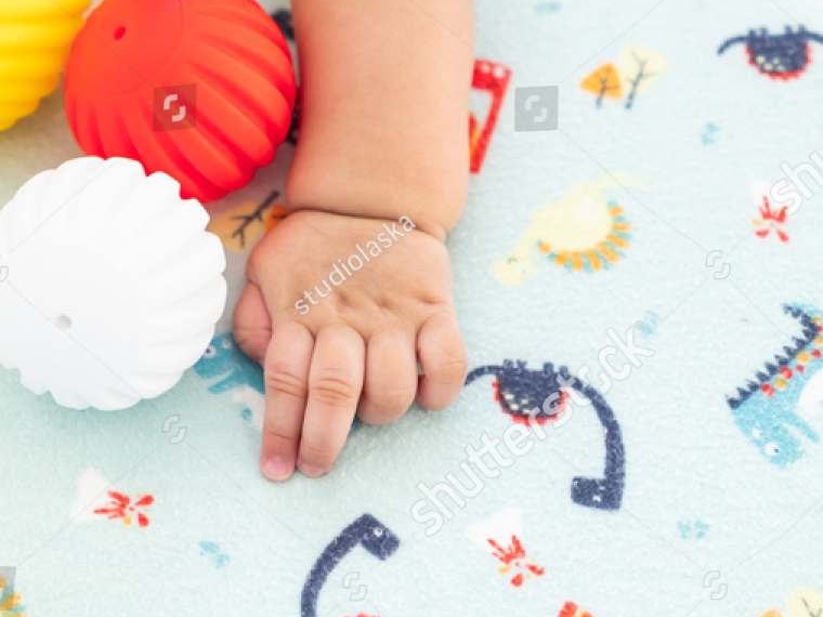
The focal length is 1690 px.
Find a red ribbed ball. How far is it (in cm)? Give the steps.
Pixel: (181, 82)
Endpoints: (76, 37), (288, 129)
Apparent span = sqrt((288 - 76)^2 + (129 - 37)^2) = 231 px
Actual span ≈ 7.0 cm
Depth = focal length * actual span / apparent span = 1690 * 7.0 / 231 = 51.2 cm
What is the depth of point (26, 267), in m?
0.48
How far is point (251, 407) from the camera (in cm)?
51.4
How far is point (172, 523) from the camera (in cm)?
49.7
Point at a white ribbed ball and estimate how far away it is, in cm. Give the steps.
Pixel: (102, 281)
Endpoints: (63, 405), (141, 165)
Apparent span = sqrt((141 - 63)^2 + (405 - 165)^2) = 252 px
Actual span ≈ 7.2 cm
Depth = focal length * actual span / apparent span = 1690 * 7.2 / 252 = 48.3 cm
